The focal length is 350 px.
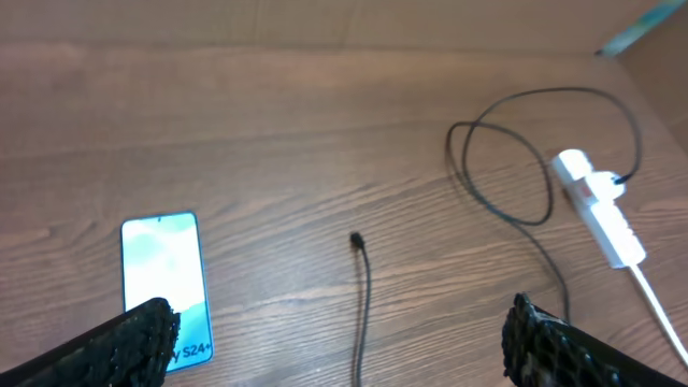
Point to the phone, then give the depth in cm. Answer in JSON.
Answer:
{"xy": [161, 268], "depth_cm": 35.6}

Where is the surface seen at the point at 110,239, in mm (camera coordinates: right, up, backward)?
(-245, -47, -361)

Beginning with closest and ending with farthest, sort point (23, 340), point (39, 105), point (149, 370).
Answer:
point (149, 370), point (23, 340), point (39, 105)

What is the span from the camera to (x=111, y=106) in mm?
422

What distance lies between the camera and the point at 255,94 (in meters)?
0.493

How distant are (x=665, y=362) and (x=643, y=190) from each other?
12.52 inches

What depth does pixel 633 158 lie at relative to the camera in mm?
704

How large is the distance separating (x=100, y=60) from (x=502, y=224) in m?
0.598

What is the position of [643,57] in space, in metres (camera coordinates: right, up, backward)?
(0.710, 0.325, -0.823)

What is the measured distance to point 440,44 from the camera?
65.4 centimetres

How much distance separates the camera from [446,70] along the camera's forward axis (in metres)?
0.643

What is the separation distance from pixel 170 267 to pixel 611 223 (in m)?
0.647

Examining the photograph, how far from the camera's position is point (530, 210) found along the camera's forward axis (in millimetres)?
555

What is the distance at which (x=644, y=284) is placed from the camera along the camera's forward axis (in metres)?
0.550

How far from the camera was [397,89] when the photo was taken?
582 mm

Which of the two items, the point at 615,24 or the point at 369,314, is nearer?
the point at 369,314

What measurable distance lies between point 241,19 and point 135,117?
0.199 meters

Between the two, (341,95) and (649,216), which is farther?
(649,216)
